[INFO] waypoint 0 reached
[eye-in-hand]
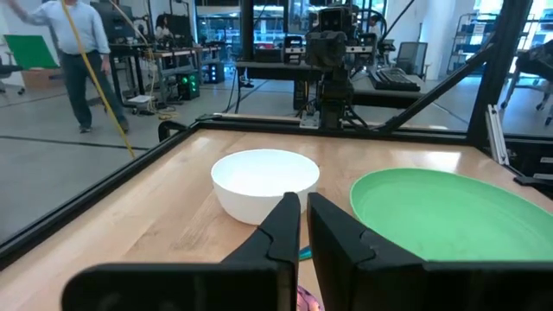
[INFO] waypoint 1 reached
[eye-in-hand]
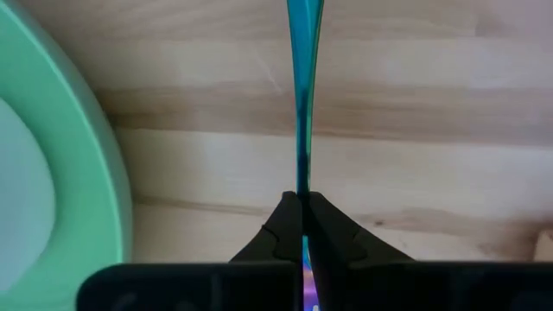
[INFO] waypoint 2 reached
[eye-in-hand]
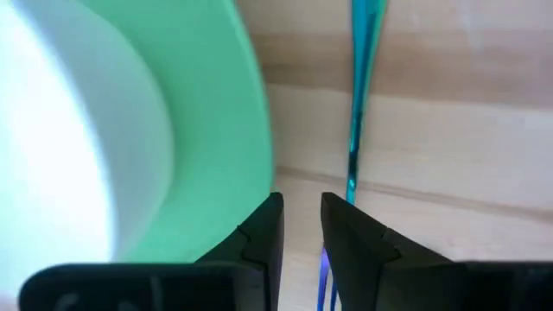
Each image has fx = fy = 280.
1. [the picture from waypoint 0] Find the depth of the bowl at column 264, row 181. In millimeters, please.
The range from the camera to the bowl at column 264, row 181 is 475 millimetres.
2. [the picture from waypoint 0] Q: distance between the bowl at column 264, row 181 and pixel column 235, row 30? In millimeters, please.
The direct distance between the bowl at column 264, row 181 and pixel column 235, row 30 works out to 5053 millimetres.
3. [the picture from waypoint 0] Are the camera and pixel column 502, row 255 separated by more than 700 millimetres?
No.
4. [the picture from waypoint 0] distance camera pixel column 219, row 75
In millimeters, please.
Pixel column 219, row 75 sits 5287 millimetres from the camera.
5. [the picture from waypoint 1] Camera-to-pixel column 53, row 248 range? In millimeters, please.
Measured from the camera, pixel column 53, row 248 is 189 millimetres away.
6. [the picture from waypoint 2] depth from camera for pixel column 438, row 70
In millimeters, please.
In camera coordinates, pixel column 438, row 70 has a depth of 116 millimetres.
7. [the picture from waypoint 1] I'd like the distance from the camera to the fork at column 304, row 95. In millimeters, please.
The depth of the fork at column 304, row 95 is 96 millimetres.
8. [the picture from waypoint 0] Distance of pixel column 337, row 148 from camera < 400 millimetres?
No.
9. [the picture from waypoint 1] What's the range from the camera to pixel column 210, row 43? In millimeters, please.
Pixel column 210, row 43 has a depth from the camera of 142 millimetres.
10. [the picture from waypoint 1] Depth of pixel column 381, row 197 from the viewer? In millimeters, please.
As far as I can tell, pixel column 381, row 197 is 144 millimetres from the camera.
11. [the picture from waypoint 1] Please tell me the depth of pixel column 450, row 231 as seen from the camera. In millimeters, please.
The depth of pixel column 450, row 231 is 141 millimetres.
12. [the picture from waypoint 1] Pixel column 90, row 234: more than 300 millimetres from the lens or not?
No.
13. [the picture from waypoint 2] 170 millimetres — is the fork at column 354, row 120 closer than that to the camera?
Yes.
